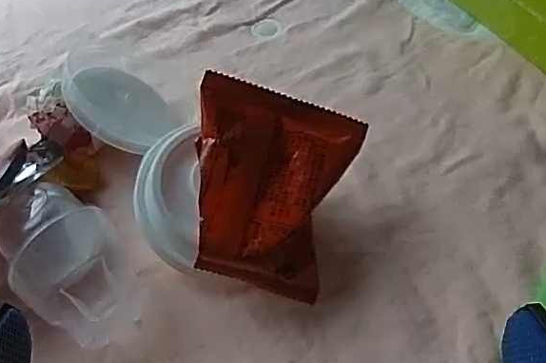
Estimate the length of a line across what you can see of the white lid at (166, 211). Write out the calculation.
Actual size ≈ 6.7 cm
Opposite edges: (166, 136), (167, 263)
Size in pixels = sqrt((167 - 166)^2 + (263 - 136)^2) = 127 px
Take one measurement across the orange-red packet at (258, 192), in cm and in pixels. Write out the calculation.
Actual size ≈ 9.1 cm
Opposite edges: (233, 276), (287, 96)
Size in pixels = sqrt((287 - 233)^2 + (276 - 96)^2) = 188 px
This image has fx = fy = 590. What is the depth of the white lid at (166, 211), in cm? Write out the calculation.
Depth = focal length * actual size / size in pixels = 590 * 6.7 / 127 = 31.1 cm
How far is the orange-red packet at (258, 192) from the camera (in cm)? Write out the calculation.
Depth = focal length * actual size / size in pixels = 590 * 9.1 / 188 = 28.6 cm
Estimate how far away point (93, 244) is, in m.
0.319
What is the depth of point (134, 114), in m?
0.372
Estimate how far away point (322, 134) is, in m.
0.286
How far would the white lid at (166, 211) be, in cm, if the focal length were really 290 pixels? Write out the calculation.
Depth = focal length * actual size / size in pixels = 290 * 6.7 / 127 = 15.3 cm
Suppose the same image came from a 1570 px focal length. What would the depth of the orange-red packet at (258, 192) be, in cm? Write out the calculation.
Depth = focal length * actual size / size in pixels = 1570 * 9.1 / 188 = 76.0 cm
